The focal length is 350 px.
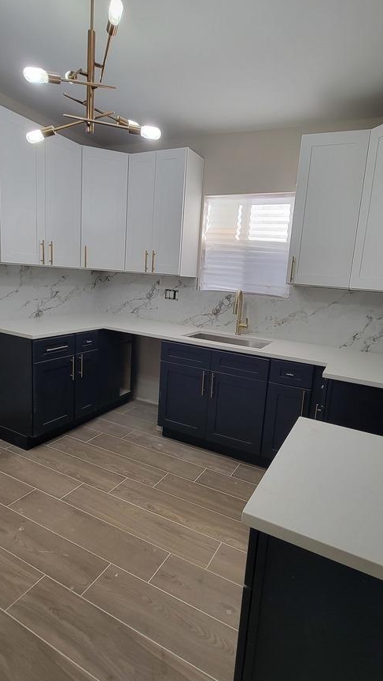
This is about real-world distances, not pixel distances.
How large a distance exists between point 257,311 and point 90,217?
1759mm

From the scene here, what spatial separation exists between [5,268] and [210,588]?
276 centimetres

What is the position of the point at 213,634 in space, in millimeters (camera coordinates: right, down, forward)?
(93, 1193, 1423)

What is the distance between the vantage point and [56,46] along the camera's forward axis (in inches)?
80.5

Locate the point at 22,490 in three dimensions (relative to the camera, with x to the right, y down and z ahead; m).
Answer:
(-1.06, 0.95, 2.26)

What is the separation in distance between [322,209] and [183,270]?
1258mm

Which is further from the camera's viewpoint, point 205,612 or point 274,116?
point 274,116

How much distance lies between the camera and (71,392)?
2981 millimetres

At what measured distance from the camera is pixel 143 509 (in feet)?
7.01

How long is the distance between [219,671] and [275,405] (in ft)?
4.96

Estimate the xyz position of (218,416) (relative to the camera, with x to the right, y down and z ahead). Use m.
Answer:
(0.22, 0.61, 2.76)

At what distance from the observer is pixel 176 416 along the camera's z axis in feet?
9.68

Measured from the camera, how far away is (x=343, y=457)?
1.07 meters

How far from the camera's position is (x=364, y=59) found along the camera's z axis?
6.05ft

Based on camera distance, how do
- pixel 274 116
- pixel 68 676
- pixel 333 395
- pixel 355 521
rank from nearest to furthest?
pixel 355 521
pixel 68 676
pixel 333 395
pixel 274 116

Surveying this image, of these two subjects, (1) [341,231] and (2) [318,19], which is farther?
(1) [341,231]

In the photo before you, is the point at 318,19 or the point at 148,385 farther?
the point at 148,385

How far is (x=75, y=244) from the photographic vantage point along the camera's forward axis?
3.16 metres

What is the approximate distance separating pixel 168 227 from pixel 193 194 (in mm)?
389

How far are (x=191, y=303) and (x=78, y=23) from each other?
214 centimetres

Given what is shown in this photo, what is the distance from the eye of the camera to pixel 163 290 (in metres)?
3.55

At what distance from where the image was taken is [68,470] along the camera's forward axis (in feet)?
8.22

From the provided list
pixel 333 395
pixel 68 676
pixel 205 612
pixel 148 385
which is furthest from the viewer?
pixel 148 385
